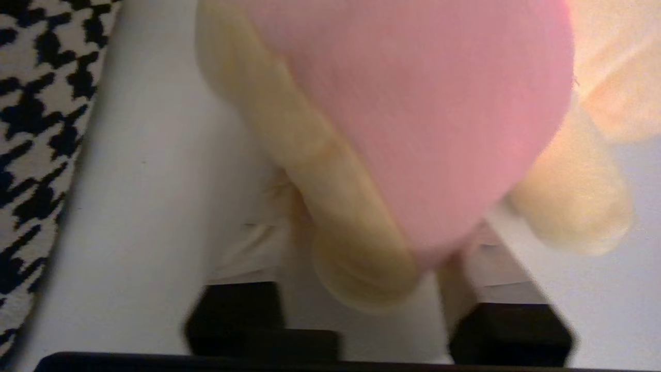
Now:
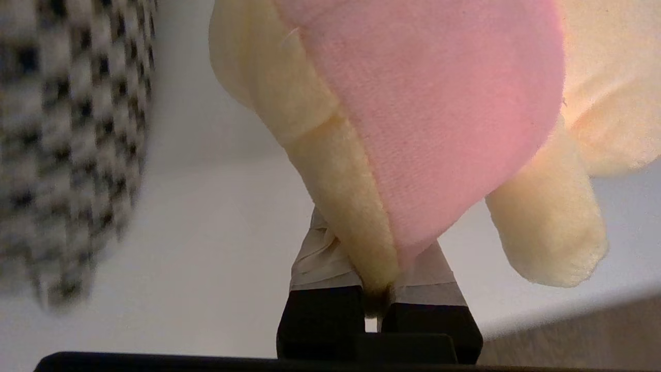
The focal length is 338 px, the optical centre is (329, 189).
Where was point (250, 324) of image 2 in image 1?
out of view
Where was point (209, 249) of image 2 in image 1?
out of view
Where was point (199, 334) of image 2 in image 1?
out of view
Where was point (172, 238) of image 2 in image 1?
out of view
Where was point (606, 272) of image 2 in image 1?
out of view
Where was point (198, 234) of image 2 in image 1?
out of view
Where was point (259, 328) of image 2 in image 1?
out of view
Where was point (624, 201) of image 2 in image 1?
out of view
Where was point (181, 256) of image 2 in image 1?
out of view
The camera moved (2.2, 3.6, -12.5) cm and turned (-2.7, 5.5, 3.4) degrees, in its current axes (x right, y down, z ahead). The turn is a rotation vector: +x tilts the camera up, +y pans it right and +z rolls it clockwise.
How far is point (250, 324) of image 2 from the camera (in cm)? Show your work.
Match in image 1: out of view, so can't triangulate
Estimated depth ≈ 20.5 cm
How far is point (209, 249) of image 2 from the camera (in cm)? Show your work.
Match in image 1: out of view, so can't triangulate
Estimated depth ≈ 21.0 cm
